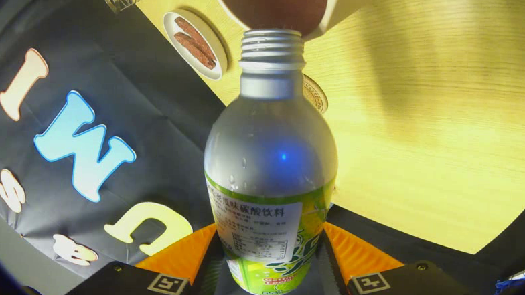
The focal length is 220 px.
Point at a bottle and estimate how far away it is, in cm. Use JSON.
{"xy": [272, 163], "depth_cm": 7.7}
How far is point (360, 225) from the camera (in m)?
0.861
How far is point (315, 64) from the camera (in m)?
0.278
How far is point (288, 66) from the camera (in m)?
0.080
